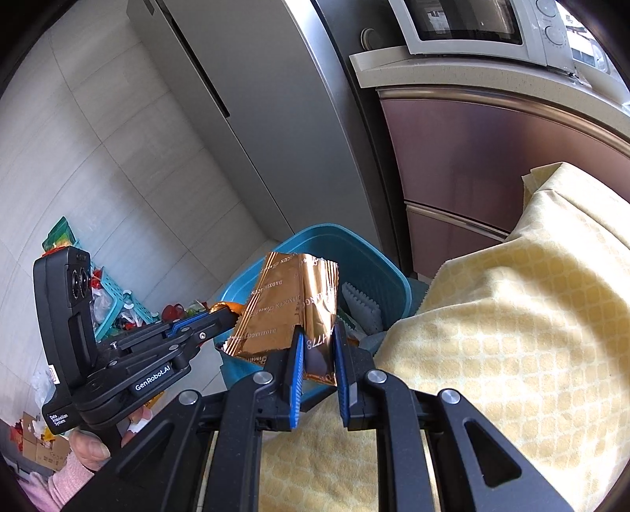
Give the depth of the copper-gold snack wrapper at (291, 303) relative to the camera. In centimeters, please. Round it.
13
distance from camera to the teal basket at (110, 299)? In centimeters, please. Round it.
80
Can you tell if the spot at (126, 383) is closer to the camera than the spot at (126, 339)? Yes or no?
yes
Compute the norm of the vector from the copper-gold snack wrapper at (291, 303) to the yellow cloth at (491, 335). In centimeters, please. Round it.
11
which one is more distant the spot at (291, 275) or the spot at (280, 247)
spot at (280, 247)
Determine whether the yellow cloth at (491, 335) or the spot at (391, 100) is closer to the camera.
yellow cloth at (491, 335)
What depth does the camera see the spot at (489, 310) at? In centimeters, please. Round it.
11
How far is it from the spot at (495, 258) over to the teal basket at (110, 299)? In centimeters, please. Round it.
127
